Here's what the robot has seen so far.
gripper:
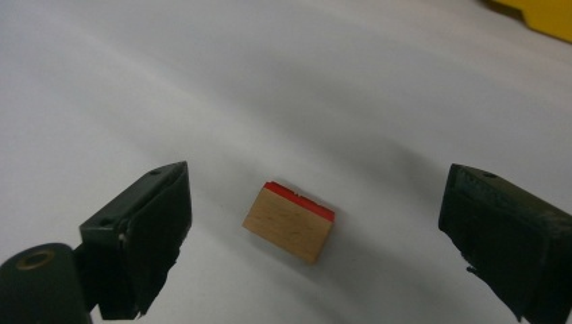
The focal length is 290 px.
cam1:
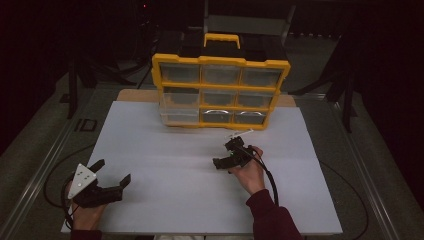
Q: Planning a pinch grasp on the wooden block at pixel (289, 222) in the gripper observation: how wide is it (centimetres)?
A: 2.4 centimetres.
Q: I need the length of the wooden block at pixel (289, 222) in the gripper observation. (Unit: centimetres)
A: 3.6 centimetres.
